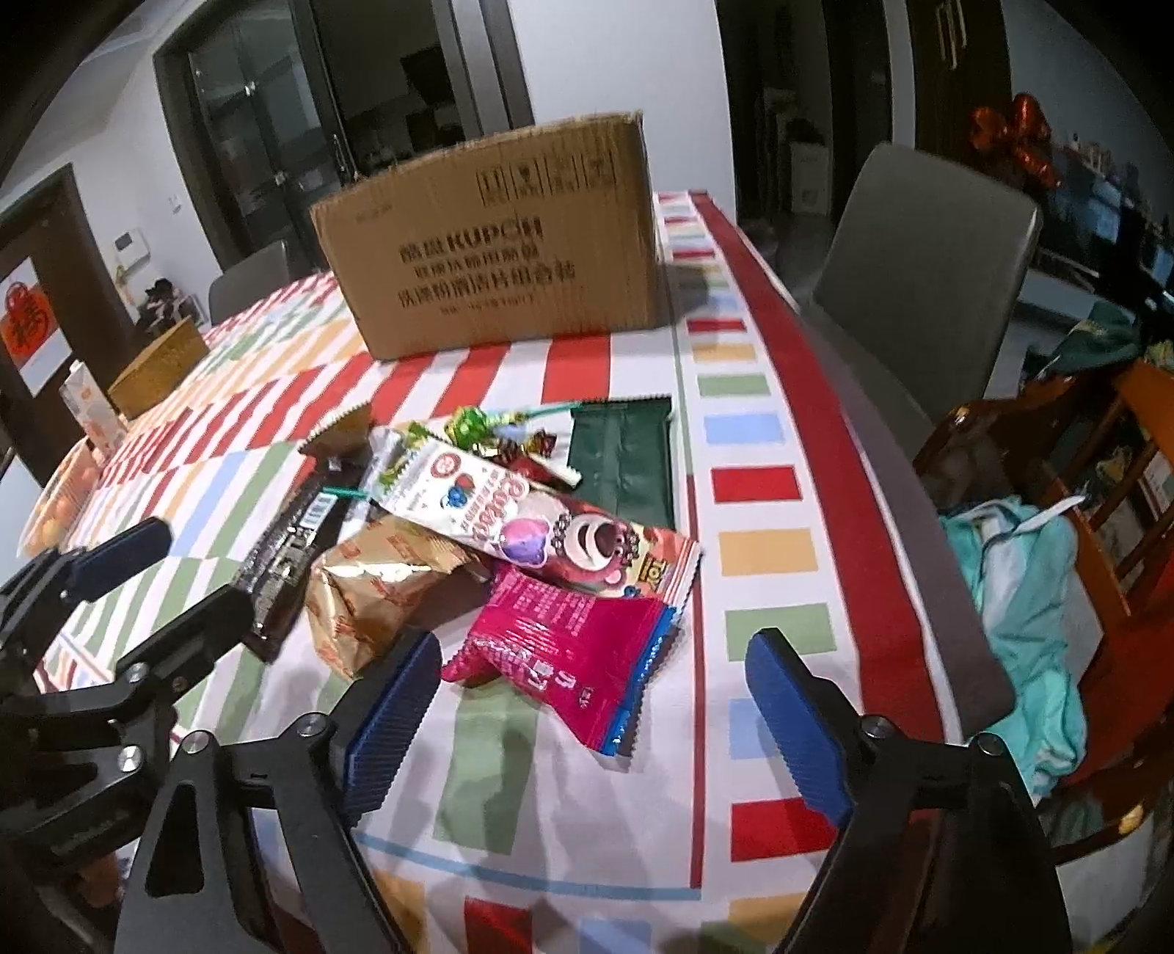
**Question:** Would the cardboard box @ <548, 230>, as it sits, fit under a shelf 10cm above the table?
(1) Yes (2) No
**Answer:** (2)

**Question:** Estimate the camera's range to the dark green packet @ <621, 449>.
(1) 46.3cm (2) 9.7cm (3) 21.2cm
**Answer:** (3)

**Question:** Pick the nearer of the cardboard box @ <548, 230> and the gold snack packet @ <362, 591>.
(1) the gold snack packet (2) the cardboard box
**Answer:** (1)

